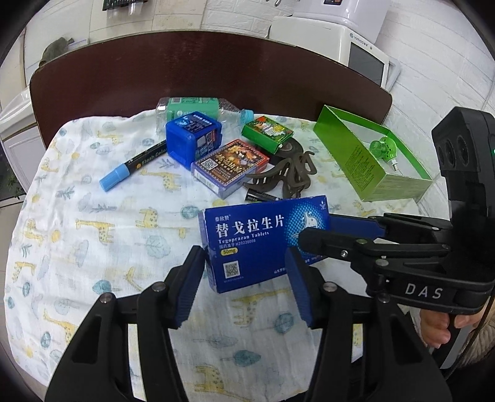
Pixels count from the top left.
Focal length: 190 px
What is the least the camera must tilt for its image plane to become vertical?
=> 49 degrees
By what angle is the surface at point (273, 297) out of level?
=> 0 degrees
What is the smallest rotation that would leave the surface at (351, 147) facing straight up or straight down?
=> 89 degrees
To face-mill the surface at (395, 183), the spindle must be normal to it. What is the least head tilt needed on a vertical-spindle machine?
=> 89 degrees
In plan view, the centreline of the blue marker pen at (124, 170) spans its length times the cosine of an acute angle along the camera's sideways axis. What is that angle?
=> 54 degrees
